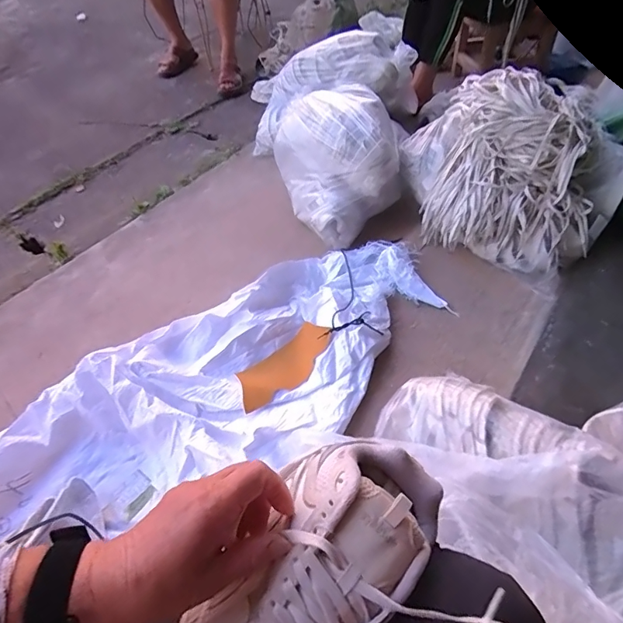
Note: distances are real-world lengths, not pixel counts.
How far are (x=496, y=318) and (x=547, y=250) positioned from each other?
0.205 meters

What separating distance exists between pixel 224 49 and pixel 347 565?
2388 millimetres

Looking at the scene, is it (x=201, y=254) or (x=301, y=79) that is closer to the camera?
(x=201, y=254)

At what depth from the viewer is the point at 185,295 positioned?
1168 millimetres

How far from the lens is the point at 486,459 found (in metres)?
0.654

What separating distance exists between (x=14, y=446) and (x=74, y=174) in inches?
49.08

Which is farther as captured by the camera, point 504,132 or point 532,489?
point 504,132

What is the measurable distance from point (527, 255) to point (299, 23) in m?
1.942

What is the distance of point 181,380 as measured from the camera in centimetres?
90.5

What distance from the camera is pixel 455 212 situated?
107.7 centimetres

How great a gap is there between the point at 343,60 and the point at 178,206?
70.7 centimetres

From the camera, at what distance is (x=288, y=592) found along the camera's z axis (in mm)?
296

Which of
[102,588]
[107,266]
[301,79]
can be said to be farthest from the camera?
[301,79]

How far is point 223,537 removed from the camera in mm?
288

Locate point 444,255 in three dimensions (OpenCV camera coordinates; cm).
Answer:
(34.5, -14.5, 114.5)

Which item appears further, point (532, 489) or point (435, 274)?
point (435, 274)

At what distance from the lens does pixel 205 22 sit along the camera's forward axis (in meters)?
2.342

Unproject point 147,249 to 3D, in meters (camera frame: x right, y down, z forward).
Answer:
(-0.487, -0.184, 1.306)

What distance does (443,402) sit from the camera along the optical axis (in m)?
0.745

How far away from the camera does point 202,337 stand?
1013 mm

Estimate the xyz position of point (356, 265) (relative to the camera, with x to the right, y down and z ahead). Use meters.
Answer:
(0.115, -0.117, 1.122)

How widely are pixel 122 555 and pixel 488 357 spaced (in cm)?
83.3

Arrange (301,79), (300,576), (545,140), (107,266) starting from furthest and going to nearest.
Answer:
(301,79), (107,266), (545,140), (300,576)
